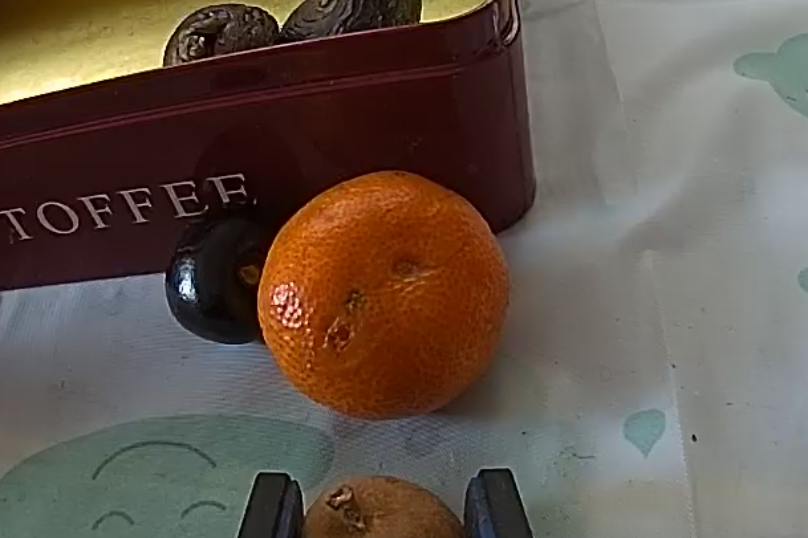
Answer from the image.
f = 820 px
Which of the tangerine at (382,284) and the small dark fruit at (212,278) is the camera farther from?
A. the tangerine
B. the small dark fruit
B
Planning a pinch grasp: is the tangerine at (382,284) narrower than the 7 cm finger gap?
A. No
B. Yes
B
